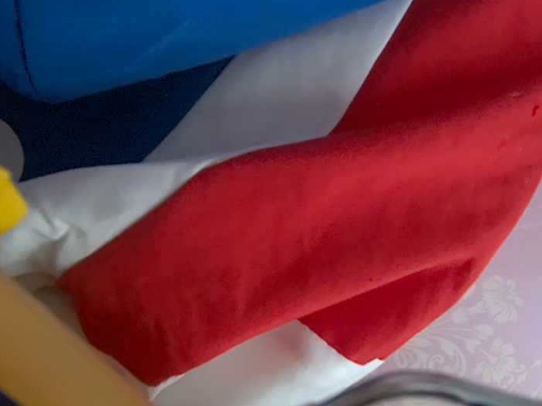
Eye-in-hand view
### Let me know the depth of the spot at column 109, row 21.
About 15.4 centimetres.

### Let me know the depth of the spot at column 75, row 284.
About 15.5 centimetres.

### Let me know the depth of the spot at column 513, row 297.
About 58.0 centimetres.

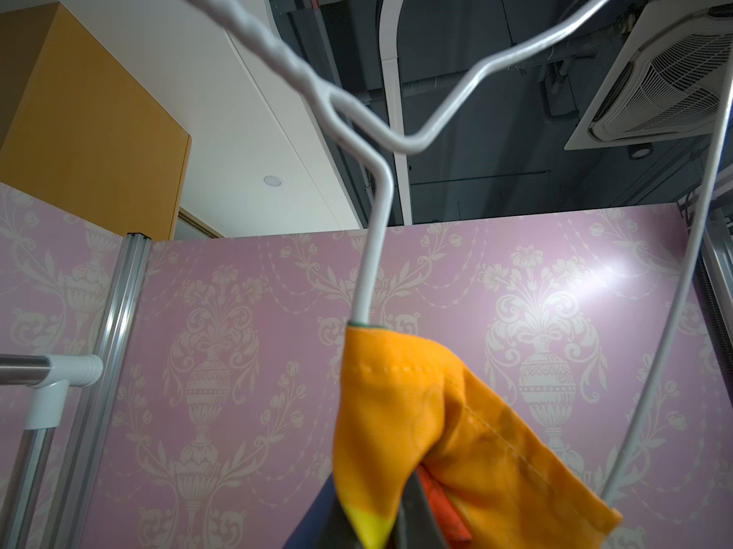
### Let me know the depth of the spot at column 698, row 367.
About 42.8 centimetres.

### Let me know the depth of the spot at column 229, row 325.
About 57.4 centimetres.

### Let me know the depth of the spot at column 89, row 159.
About 133.8 centimetres.

